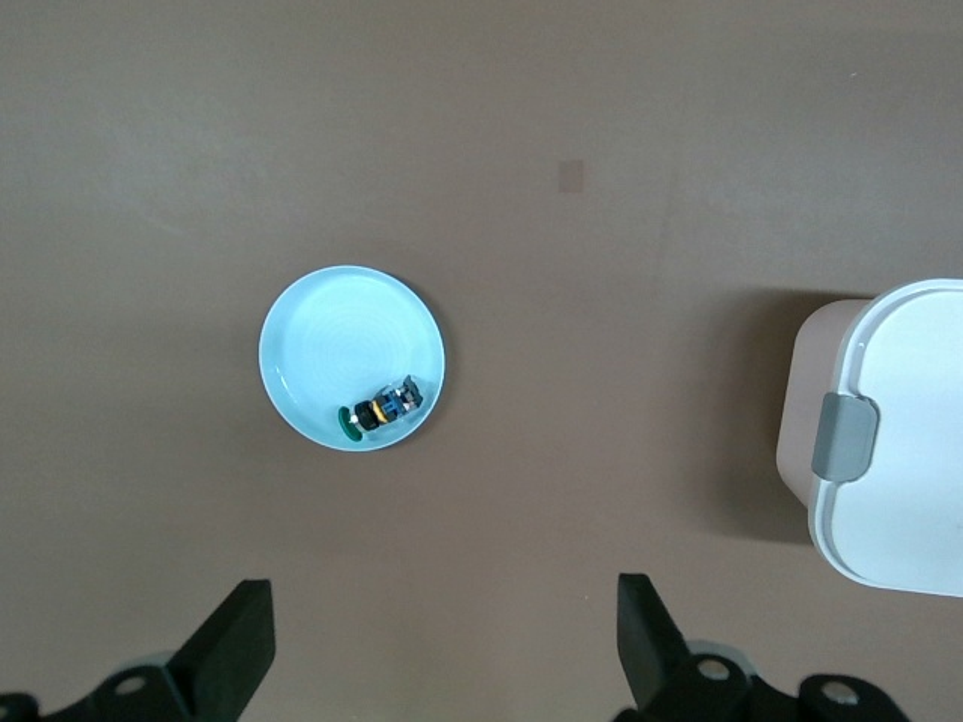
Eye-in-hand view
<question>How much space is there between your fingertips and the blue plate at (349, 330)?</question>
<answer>44.6 centimetres</answer>
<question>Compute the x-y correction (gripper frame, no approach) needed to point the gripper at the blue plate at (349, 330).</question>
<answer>left 12.6 centimetres, then up 6.3 centimetres</answer>
